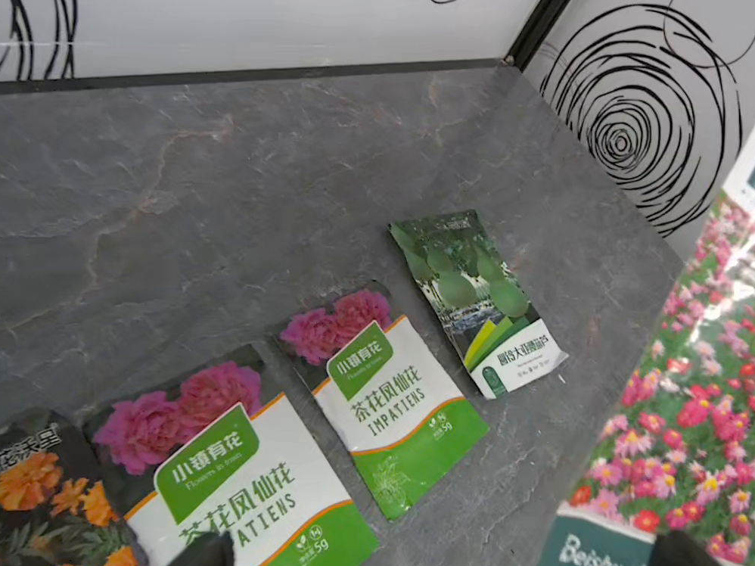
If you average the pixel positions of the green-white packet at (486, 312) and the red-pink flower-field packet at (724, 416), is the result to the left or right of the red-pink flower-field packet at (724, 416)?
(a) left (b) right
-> (a)
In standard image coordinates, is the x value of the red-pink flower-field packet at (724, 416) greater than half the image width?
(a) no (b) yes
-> (b)
